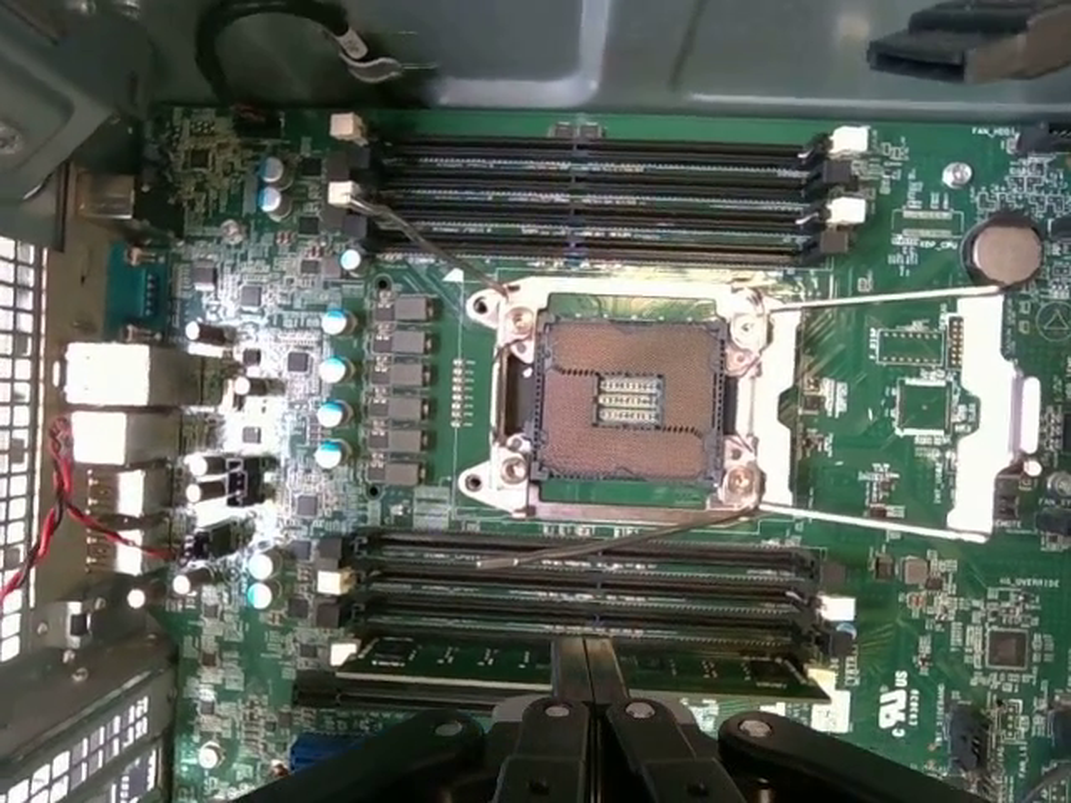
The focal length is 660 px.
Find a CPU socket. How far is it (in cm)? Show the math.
Pixel: (604, 397)
Opposite edges: (493, 394), (777, 407)
Size in pixels = √((777 - 493)² + (407 - 394)²) = 284 px
True size ≈ 8.6 cm
Distance = focal length × true size / size in pixels = 660 × 8.6 / 284 = 20.0 cm
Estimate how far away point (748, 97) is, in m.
0.20
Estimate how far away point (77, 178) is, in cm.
18.9
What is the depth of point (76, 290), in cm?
19.0
